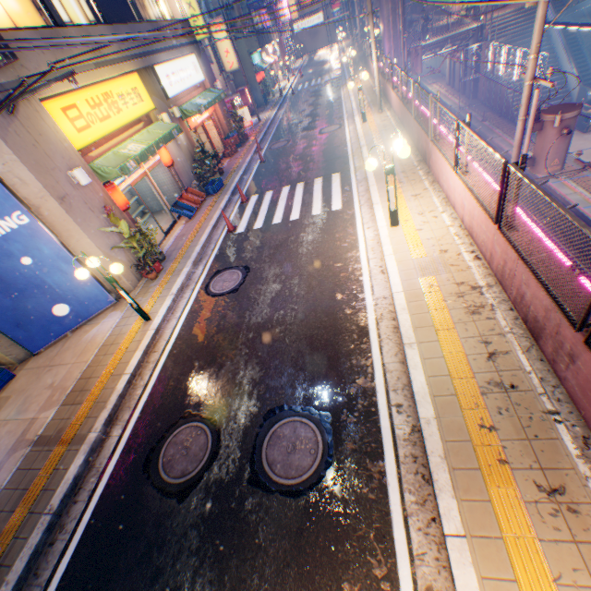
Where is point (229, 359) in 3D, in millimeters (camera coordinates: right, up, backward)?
(-1506, -1464, -6742)

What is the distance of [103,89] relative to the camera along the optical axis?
10250 millimetres

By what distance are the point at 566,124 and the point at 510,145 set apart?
1776 cm

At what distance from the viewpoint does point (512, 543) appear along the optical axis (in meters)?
3.25

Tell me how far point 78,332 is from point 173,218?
21.0 feet

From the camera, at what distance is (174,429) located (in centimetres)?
583

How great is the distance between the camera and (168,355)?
7473 millimetres

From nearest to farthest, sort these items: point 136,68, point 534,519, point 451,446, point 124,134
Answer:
point 534,519 < point 451,446 < point 124,134 < point 136,68

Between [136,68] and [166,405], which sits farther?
[136,68]

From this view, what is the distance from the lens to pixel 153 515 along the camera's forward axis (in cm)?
479

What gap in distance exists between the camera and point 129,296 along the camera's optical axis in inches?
308

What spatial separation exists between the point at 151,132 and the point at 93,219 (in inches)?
204

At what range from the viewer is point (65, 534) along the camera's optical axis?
4988 mm

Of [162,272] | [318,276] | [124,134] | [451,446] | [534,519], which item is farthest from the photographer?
[124,134]

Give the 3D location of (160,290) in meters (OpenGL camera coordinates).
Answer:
(-4.34, 0.16, -9.48)

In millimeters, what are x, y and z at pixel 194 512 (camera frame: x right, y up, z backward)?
(-1587, -3412, -4637)

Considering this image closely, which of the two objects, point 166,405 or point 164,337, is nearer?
point 166,405

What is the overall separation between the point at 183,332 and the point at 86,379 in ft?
8.36

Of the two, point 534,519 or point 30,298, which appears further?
point 30,298

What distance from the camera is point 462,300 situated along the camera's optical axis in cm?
575

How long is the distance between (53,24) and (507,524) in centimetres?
1617

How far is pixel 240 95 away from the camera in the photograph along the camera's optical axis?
2742 cm

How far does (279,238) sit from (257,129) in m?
16.7
